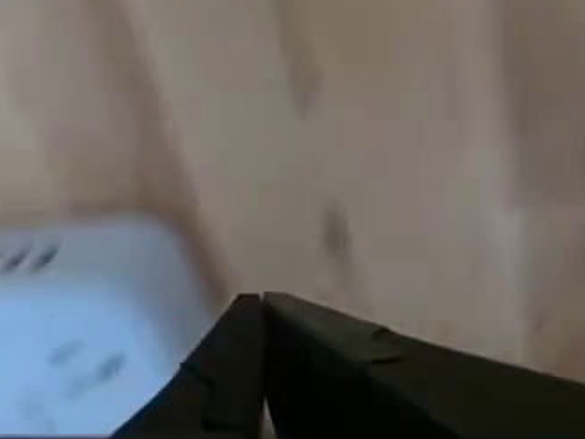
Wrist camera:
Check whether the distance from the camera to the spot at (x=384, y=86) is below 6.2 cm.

Nope.

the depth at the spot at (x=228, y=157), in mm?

170 mm.

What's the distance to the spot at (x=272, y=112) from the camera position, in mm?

161 mm.

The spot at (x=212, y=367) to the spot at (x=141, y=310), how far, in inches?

4.0 in.

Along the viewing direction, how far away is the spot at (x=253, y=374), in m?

0.070 m.

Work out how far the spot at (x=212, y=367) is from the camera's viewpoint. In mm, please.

72 mm.

